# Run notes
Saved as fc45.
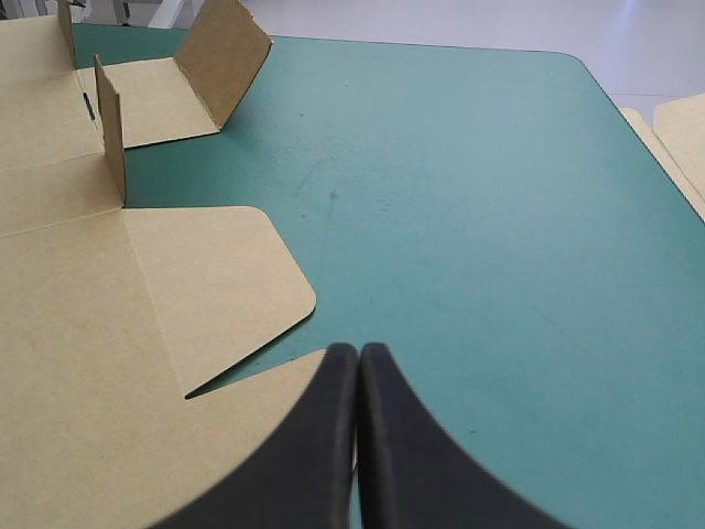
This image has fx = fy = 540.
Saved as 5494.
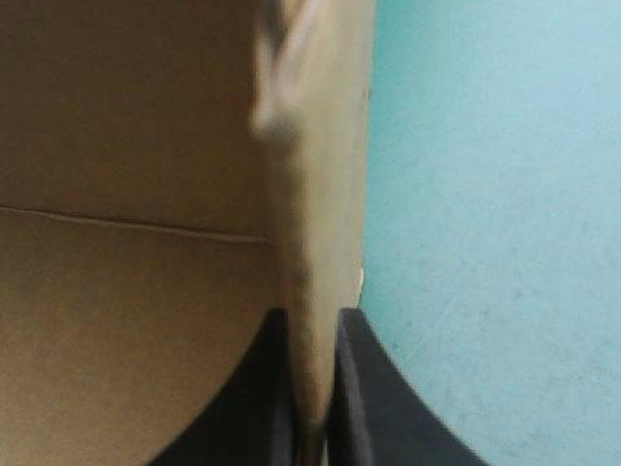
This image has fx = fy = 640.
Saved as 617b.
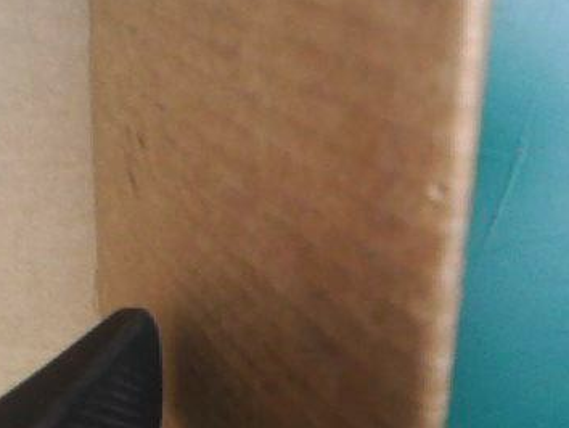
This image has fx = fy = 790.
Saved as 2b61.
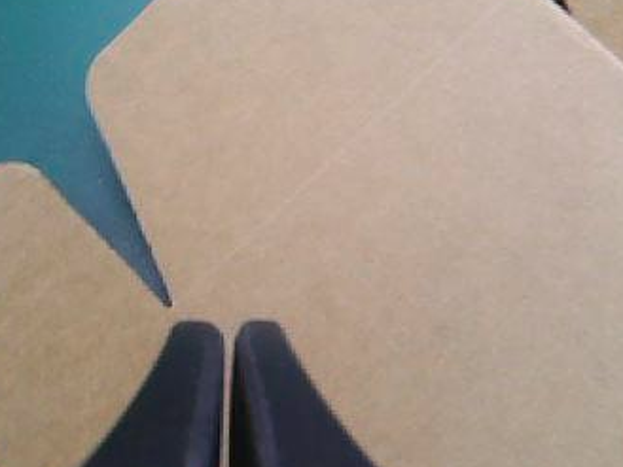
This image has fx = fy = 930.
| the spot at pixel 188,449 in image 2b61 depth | 9 centimeters. |
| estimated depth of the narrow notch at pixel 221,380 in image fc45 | 31 centimeters. |
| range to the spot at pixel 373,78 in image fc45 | 64 centimeters. |
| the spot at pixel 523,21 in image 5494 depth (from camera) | 28 centimeters. |
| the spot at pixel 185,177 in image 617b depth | 13 centimeters. |
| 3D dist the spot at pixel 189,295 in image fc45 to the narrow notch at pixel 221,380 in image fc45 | 7 centimeters. |
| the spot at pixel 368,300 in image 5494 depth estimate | 23 centimeters. |
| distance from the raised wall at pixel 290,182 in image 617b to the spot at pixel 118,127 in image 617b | 7 centimeters. |
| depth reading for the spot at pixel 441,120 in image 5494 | 26 centimeters. |
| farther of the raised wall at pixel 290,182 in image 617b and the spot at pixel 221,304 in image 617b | The spot at pixel 221,304 in image 617b. |
